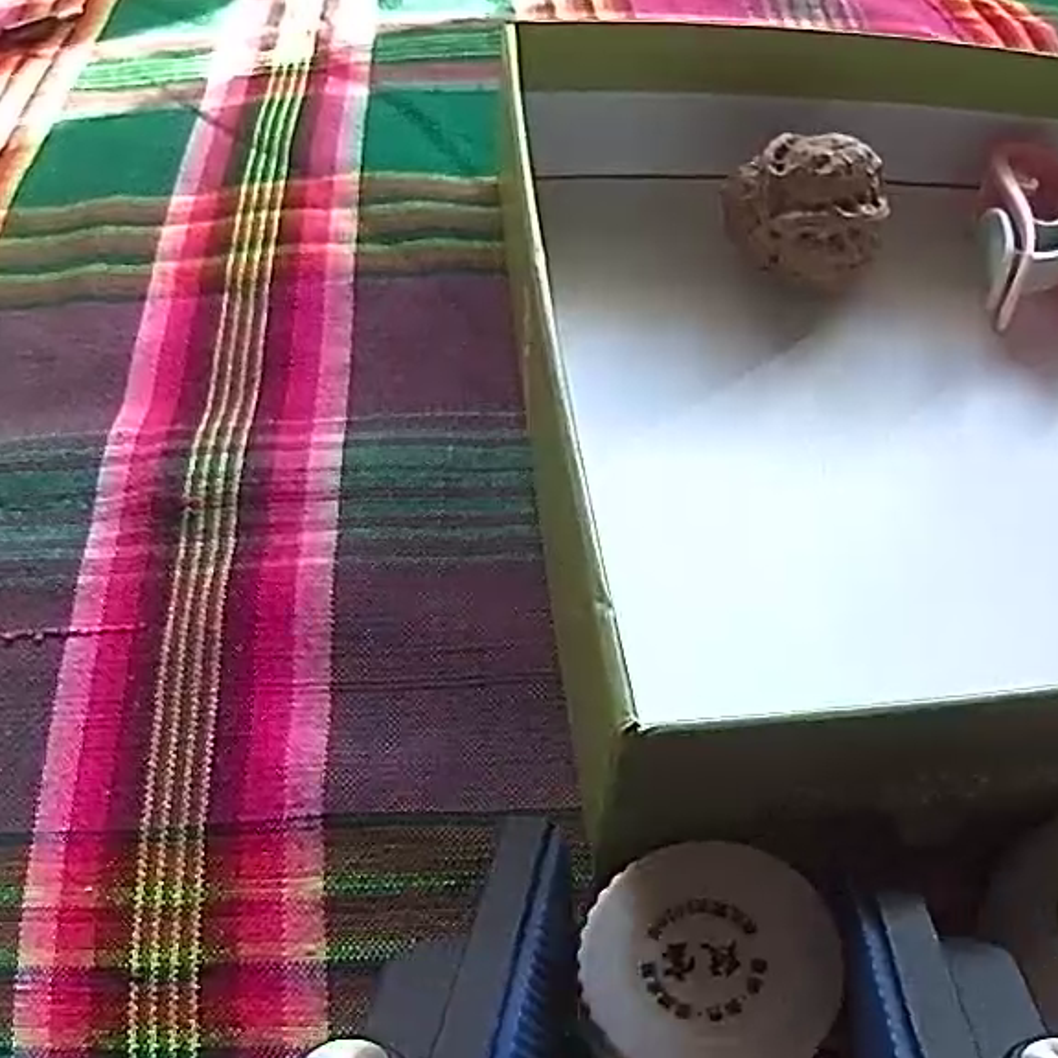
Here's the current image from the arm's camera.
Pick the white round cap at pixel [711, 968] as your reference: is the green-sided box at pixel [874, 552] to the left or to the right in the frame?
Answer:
right
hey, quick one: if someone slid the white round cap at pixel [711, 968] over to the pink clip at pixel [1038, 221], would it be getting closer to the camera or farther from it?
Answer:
farther
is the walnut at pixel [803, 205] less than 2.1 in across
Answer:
Yes.
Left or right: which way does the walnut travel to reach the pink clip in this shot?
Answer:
right
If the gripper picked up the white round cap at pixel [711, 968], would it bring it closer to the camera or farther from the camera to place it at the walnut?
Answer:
farther
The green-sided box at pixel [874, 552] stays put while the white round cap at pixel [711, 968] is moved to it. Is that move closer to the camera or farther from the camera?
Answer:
farther
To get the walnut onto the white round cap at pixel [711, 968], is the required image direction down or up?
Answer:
down
